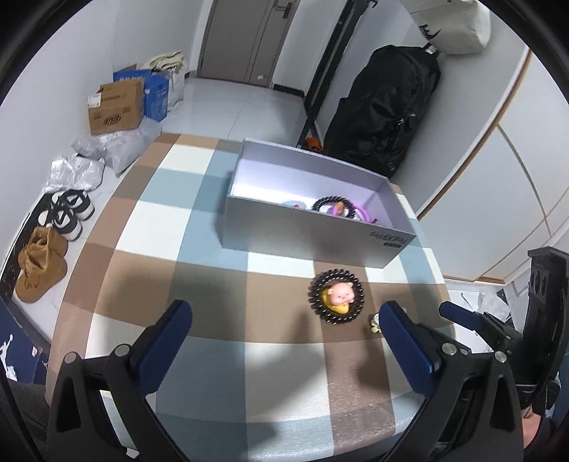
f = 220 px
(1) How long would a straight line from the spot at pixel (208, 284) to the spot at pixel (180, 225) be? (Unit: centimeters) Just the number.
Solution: 6.8
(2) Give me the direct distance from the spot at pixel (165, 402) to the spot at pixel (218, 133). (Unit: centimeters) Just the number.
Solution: 128.0
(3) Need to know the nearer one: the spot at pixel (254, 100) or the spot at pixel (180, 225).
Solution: spot at pixel (180, 225)
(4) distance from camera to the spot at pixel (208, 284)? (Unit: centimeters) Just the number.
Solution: 16.8
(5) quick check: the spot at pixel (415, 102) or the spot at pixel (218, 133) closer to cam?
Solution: spot at pixel (415, 102)
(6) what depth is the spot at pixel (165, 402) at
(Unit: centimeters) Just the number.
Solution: 10.2
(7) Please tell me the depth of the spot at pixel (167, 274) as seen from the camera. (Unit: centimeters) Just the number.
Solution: 16.1
